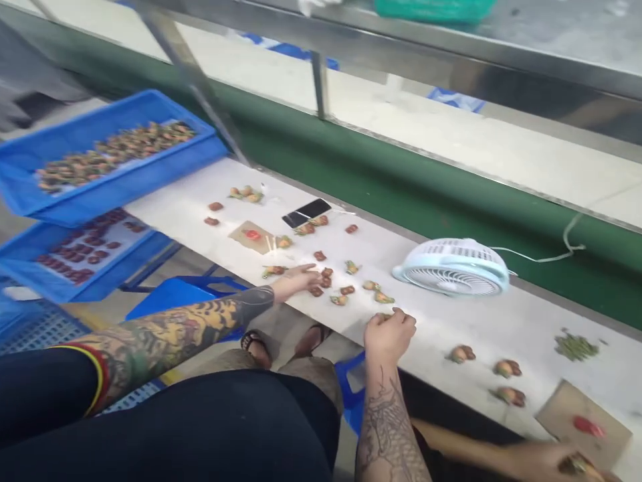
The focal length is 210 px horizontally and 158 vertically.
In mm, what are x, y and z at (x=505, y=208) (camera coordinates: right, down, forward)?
(630, -146, 645)

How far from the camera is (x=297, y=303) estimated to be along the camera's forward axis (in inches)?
23.37

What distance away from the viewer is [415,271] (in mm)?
470

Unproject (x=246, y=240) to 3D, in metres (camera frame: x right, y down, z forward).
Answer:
(-0.225, -0.002, 0.681)

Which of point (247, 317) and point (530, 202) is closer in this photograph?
point (247, 317)

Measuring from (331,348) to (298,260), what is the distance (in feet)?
2.81

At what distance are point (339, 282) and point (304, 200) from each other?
1.238ft

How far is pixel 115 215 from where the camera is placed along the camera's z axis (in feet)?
3.68

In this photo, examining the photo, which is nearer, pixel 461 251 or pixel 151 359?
pixel 151 359

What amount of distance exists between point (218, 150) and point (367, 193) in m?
0.57

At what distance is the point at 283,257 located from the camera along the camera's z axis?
647 mm

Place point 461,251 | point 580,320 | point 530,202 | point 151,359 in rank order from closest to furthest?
point 151,359 < point 461,251 < point 580,320 < point 530,202

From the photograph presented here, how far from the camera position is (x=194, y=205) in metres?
0.74

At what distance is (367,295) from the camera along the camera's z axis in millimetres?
568

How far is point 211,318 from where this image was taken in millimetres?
333

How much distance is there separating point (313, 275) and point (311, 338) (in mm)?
869

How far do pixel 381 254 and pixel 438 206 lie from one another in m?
0.30

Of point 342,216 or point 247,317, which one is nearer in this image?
point 247,317

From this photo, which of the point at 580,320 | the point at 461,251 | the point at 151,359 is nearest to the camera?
the point at 151,359

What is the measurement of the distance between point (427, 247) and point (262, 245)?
0.47 m

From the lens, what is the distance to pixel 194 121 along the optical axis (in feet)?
2.61

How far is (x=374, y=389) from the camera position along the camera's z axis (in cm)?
32.8

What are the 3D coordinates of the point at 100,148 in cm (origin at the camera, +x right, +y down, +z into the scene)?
(-81.5, -45.8, 88.8)
